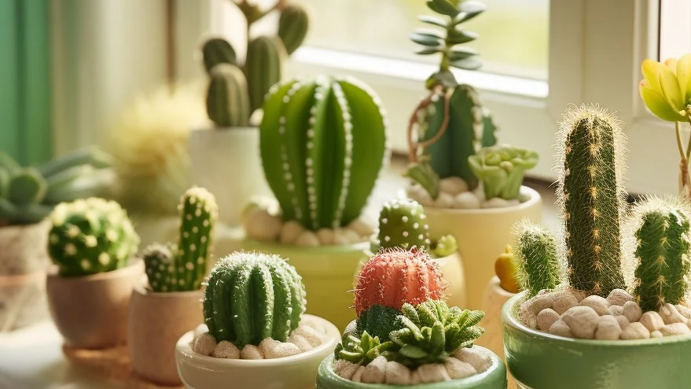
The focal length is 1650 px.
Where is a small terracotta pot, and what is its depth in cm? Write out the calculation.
Location: (160, 330)
Opposite edges: (148, 379), (170, 292)
Apparent span = √((170 − 148)² + (379 − 292)²) = 90 px
Physical span ≈ 5.6 cm
Depth = focal length × physical span / apparent span = 1650 × 5.6 / 90 = 102.7 cm
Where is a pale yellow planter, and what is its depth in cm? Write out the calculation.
Location: (481, 238)
Opposite edges: (462, 258), (527, 187)
Apparent span = √((527 − 462)² + (258 − 187)²) = 96 px
Physical span ≈ 6.0 cm
Depth = focal length × physical span / apparent span = 1650 × 6.0 / 96 = 103.1 cm
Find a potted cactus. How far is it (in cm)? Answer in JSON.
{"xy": [621, 324], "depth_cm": 85.8}
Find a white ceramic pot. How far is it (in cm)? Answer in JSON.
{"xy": [253, 386], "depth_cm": 93.1}
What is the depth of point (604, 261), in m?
0.884
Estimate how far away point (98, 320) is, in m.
1.099
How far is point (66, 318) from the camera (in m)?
1.098
